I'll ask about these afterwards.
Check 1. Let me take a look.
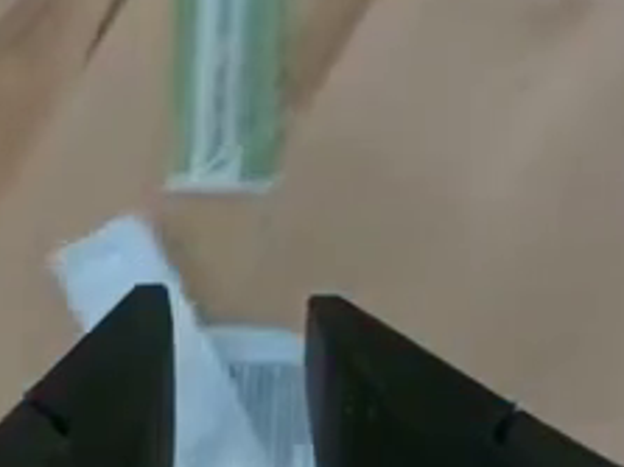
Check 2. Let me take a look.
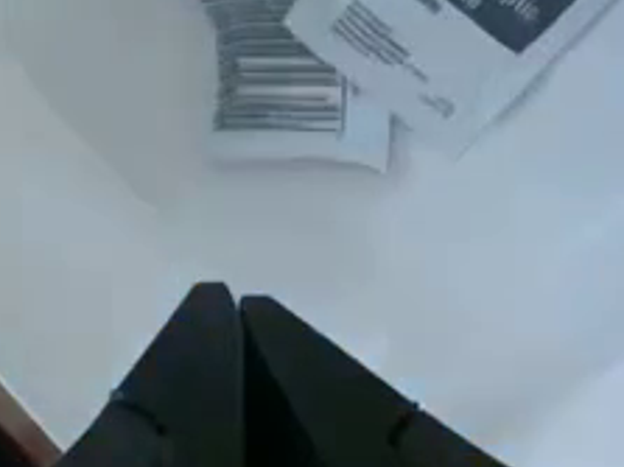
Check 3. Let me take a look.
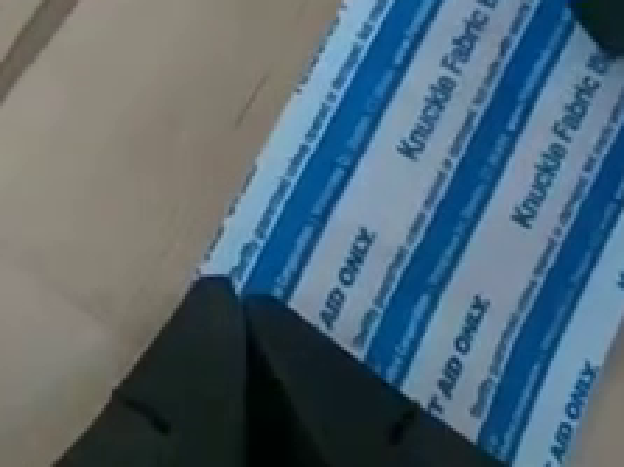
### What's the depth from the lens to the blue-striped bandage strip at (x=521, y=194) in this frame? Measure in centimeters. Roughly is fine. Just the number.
13

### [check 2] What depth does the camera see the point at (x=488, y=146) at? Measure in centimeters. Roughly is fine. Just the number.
21

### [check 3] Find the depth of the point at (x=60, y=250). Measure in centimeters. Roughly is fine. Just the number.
10

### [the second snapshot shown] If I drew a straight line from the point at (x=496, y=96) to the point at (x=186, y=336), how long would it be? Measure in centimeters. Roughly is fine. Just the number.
13

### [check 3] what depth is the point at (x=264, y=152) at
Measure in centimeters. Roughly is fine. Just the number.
12

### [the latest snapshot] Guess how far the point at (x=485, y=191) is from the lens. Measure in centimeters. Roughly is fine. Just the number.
13

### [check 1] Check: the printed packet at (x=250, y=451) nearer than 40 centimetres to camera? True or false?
True.

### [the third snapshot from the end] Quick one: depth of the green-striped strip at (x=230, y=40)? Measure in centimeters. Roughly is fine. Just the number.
18

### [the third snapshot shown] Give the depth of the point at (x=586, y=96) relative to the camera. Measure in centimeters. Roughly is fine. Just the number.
14

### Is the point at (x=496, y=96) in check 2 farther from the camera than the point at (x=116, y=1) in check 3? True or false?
True.

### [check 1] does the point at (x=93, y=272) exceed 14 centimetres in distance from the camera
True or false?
True.

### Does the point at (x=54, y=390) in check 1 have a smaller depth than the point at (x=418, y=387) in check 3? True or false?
True.

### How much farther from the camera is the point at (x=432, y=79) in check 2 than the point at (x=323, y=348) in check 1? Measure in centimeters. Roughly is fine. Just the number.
11

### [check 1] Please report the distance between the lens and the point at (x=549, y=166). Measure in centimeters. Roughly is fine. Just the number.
19

